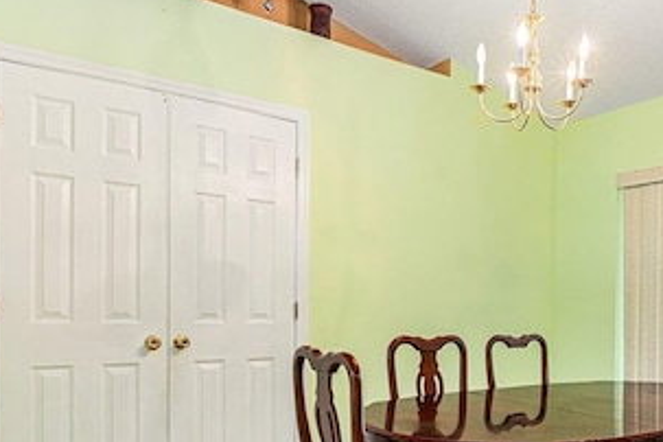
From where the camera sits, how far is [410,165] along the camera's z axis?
12.8ft

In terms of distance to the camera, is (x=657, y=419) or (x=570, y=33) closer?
(x=657, y=419)

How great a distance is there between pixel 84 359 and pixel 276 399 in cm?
91

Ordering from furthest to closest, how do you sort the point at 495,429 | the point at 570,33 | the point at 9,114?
the point at 570,33
the point at 9,114
the point at 495,429

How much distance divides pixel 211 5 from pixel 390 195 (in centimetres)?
130

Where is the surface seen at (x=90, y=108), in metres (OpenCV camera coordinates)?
(-0.99, -0.45, 3.12)

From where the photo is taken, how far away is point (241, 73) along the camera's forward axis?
348 centimetres

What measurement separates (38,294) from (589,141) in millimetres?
3320

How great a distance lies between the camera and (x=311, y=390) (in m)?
3.25

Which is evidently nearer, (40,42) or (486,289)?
(40,42)

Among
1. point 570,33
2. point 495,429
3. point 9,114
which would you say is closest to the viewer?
point 495,429

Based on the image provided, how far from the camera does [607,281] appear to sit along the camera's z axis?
3979mm

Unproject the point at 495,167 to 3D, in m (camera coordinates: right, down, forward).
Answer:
(1.10, -0.35, 4.23)

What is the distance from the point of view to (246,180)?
341 cm

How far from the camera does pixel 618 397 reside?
238 cm

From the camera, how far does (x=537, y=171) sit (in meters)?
4.41

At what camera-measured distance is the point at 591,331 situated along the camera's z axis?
4021 millimetres

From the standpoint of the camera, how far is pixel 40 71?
3056 millimetres

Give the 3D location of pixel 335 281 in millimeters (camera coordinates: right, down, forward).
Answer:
(42, 340, 3585)

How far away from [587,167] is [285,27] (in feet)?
6.96

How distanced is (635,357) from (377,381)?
5.43ft

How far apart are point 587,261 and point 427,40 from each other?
1.75 metres

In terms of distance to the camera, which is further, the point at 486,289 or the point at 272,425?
the point at 486,289
